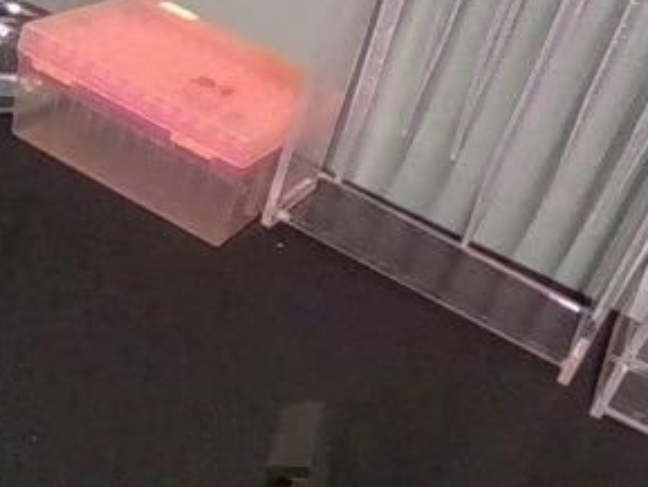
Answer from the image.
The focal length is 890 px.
Taking depth into account, what's the distance between the point at (541, 454) and the point at (191, 436)?
Options: 6.0 cm | 2.8 cm | 12.9 cm | 1.3 cm
-> 12.9 cm
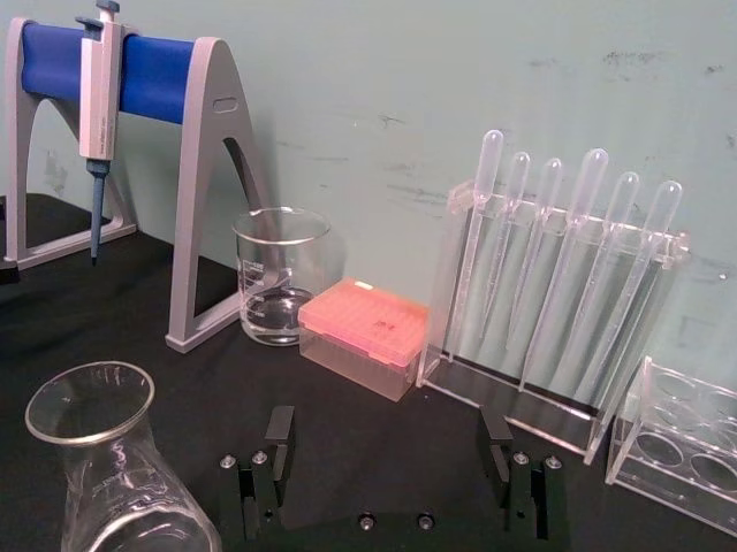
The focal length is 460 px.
Taking depth into account, what's the distance between the point at (143, 106) and the point at (609, 97)?
Options: 25.2 cm | 38.5 cm
-> 38.5 cm
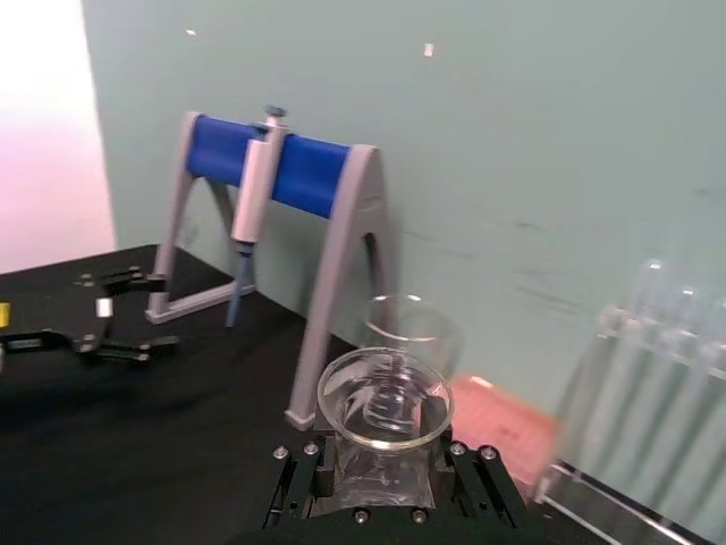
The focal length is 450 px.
Taking depth into account, what's the distance between the point at (568, 316) and the point at (703, 157)?
Options: 9.7 cm | 15.9 cm | 26.1 cm | 5.9 cm
-> 15.9 cm
